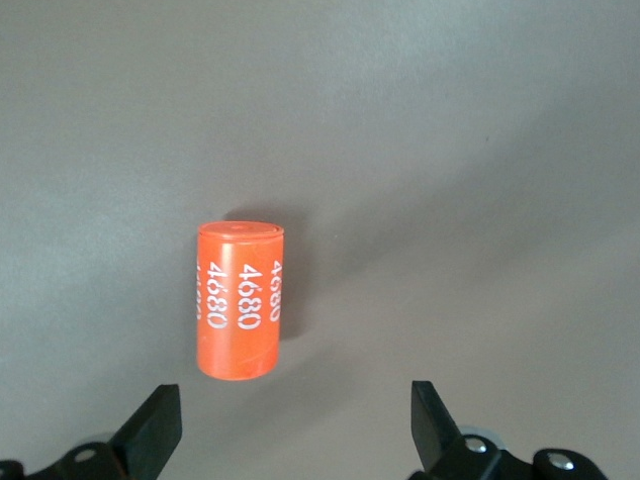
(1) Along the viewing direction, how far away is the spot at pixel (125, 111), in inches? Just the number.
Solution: 8.6
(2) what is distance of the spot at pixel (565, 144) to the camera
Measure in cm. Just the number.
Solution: 23.9
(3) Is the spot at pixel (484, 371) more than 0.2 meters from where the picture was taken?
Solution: Yes.
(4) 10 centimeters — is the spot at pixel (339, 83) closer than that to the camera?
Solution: No.
